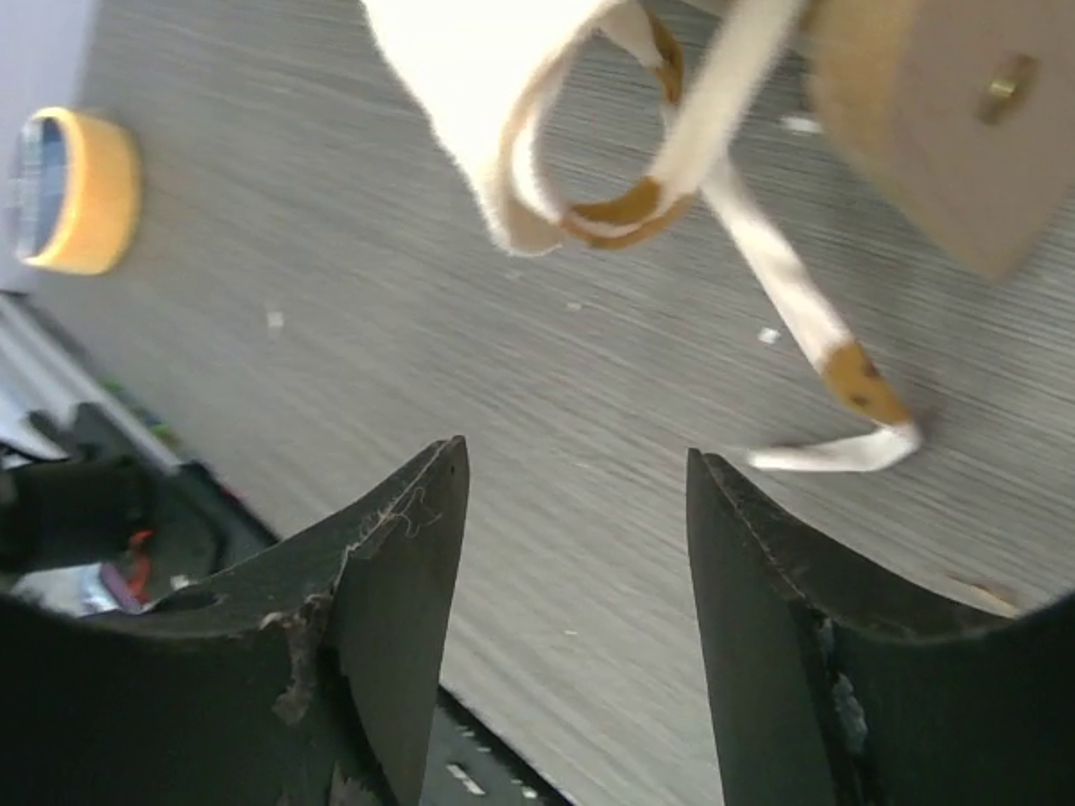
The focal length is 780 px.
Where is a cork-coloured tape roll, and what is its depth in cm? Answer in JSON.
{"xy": [79, 165], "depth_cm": 48.1}
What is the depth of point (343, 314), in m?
0.382
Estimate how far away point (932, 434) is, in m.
0.225
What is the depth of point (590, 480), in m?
0.294
